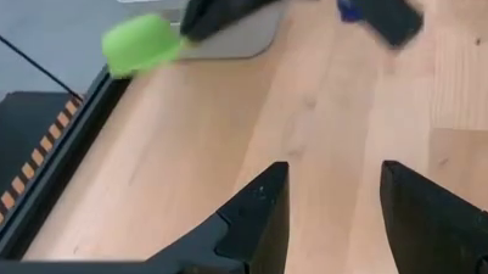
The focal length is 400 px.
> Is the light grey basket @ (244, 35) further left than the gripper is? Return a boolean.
True
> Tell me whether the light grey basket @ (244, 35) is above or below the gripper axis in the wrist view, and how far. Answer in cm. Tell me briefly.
0.1 cm up.
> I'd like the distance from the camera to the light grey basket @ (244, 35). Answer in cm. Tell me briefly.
It's 36.7 cm away.
